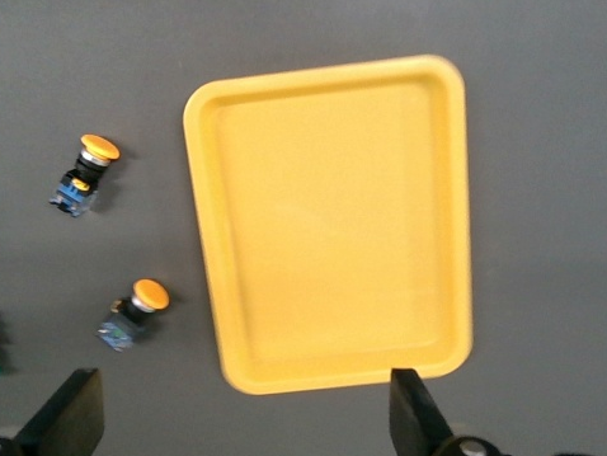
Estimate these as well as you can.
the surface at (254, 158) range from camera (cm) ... 50
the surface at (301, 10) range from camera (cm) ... 46
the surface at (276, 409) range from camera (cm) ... 58
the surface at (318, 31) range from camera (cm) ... 47
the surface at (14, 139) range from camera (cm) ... 48
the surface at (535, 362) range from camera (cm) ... 58
